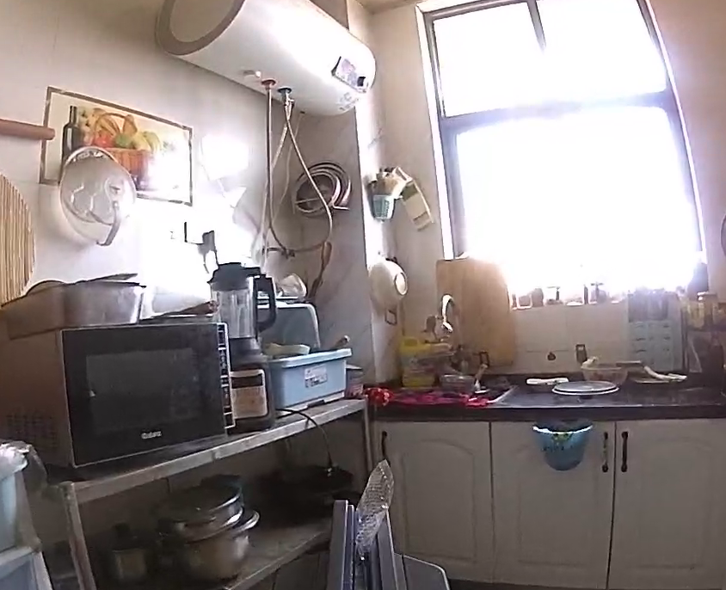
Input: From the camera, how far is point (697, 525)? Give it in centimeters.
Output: It's roughly 129.9 centimeters from the lens.
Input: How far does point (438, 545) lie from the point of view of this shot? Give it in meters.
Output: Estimated at 1.693 meters.
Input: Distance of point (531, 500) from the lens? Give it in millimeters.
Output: I'd say 1552 millimeters.
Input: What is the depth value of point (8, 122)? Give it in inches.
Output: Somewhere near 42.4 inches.
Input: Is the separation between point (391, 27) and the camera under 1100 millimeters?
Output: No
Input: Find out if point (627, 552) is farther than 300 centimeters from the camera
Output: No
